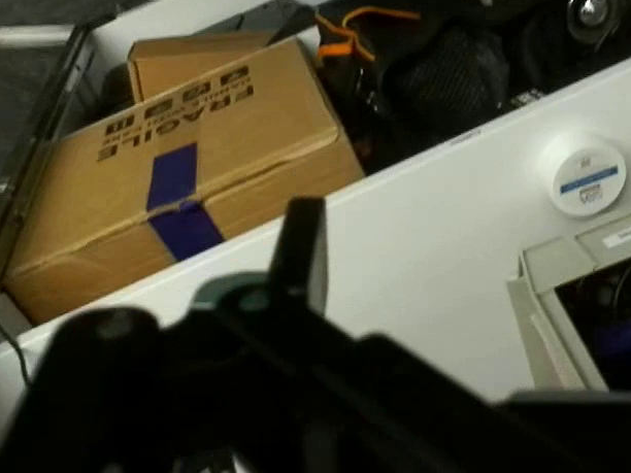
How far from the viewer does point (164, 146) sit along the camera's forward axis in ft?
2.62

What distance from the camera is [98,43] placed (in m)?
1.31

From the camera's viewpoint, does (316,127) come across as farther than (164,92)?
No

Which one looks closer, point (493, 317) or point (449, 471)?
point (449, 471)

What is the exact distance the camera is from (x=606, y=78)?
23.06 inches

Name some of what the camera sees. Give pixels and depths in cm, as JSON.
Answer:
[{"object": "grey bin", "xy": [575, 250], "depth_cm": 59.3}]

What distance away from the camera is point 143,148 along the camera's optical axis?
81.5cm

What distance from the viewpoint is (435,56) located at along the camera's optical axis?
0.76m

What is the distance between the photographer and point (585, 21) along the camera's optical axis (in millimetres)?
791

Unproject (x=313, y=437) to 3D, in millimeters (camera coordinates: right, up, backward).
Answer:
(0, -25, -98)

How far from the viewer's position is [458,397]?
3.44 inches

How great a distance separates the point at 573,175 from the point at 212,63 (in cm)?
56.9

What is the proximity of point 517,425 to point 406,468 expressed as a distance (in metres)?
0.01

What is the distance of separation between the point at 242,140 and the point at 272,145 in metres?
0.04

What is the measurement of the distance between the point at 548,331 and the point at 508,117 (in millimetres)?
175

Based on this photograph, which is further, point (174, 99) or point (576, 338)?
point (174, 99)

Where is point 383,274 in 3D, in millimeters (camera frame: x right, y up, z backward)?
(57, -32, -638)

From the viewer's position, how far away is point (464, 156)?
1.973 feet
